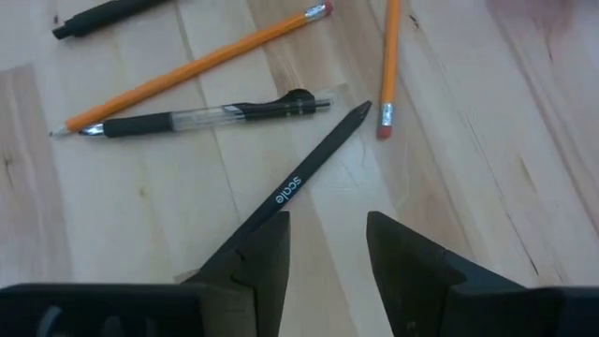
For a viewer looking at a mirror reflection of this photo, which item sits on the right-hand side, the black pen seen at (333, 140) or the black grip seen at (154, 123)?
(A) the black pen (B) the black grip
=> (B)
For someone standing opposite the camera and facing it, is the dark pen seen at (298, 103) to their right or left of the black grip?
(A) right (B) left
=> (B)
